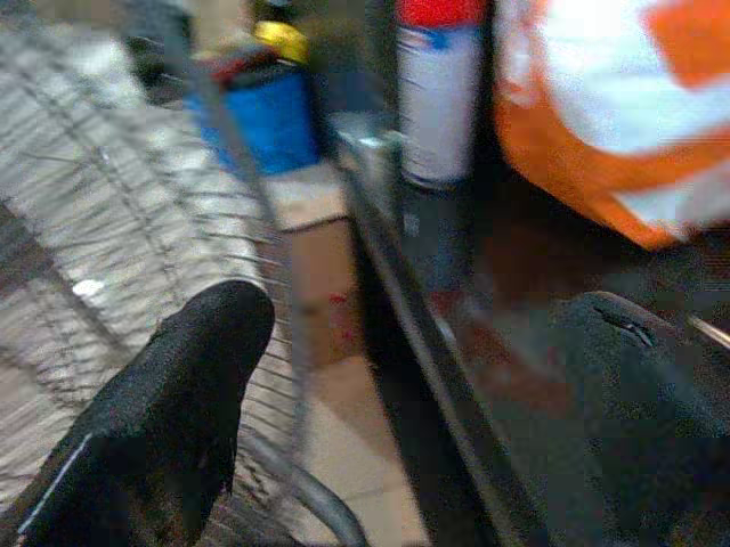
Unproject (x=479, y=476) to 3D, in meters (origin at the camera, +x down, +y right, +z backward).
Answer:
(0.137, 0.078, -0.319)

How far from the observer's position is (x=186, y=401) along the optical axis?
67 millimetres

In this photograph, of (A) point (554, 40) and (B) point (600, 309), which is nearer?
(B) point (600, 309)

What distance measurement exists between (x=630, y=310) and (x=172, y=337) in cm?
7.9

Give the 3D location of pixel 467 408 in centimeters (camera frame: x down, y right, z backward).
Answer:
(9.3, 7.2, -33.0)

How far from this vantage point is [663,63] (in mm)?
285

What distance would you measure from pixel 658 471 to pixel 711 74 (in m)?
0.321

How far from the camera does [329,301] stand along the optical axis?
917 mm

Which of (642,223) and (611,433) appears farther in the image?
(642,223)

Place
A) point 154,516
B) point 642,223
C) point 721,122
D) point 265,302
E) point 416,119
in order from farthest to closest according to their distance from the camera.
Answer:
point 416,119
point 642,223
point 721,122
point 265,302
point 154,516

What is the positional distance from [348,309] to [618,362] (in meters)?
0.859

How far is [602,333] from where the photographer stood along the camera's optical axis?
0.275ft

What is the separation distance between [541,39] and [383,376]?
2.206 feet

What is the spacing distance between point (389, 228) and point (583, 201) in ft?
0.573

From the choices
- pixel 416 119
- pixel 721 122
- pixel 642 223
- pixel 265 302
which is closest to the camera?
pixel 265 302

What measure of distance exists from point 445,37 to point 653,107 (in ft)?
0.531

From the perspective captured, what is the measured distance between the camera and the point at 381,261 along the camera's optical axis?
50.5cm

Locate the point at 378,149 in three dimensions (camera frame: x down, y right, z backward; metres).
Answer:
(-0.149, 0.014, -0.536)

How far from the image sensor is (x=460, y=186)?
471 millimetres

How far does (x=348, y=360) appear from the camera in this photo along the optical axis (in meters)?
0.952

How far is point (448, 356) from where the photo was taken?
1.147 ft

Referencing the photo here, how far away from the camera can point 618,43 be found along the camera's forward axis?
0.941 feet

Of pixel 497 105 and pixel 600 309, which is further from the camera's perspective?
pixel 497 105
